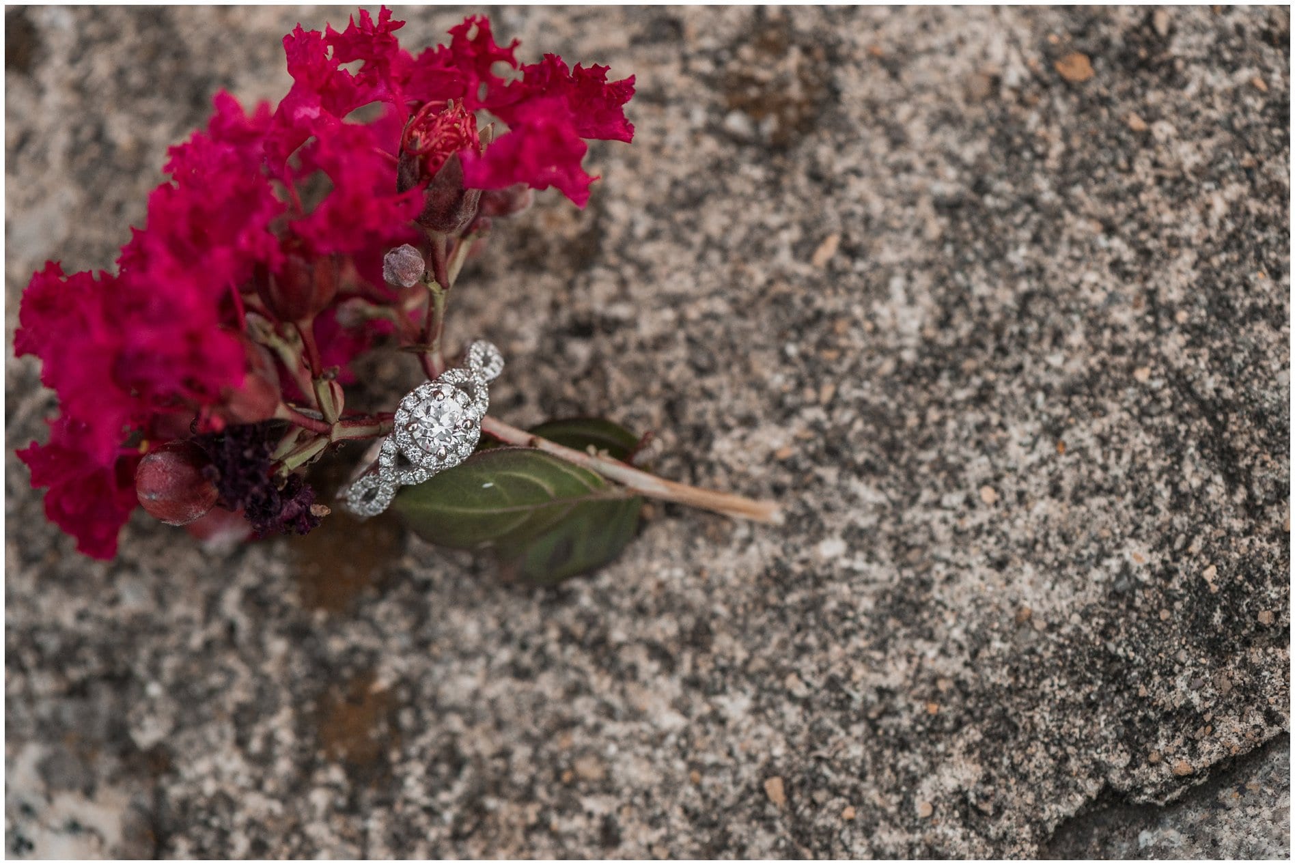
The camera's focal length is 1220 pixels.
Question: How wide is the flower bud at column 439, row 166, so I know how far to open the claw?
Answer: About 0.7 cm

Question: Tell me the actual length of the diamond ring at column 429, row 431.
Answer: About 2.0 cm

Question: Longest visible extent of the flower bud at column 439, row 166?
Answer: About 1.1 cm

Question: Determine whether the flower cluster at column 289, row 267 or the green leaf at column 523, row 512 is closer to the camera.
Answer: The flower cluster

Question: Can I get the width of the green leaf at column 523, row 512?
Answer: About 1.3 cm

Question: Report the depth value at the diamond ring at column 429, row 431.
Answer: About 11.2 cm

